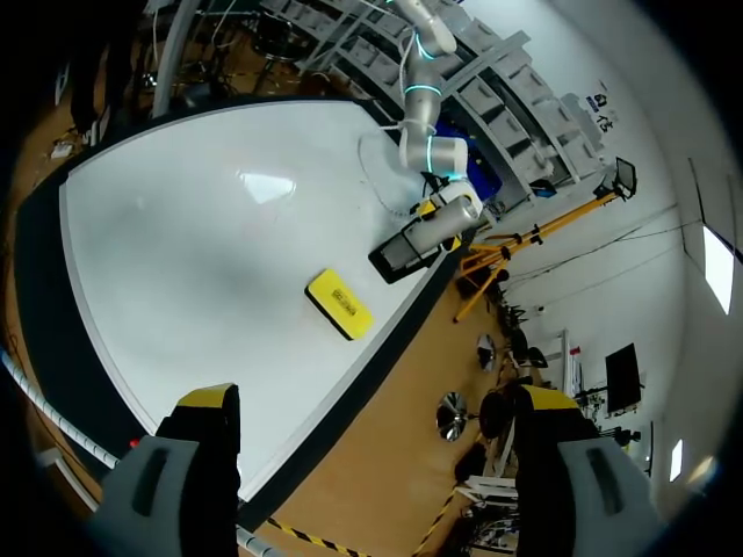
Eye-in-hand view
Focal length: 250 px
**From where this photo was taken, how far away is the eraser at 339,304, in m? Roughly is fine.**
0.36 m

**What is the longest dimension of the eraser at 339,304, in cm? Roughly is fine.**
11 cm

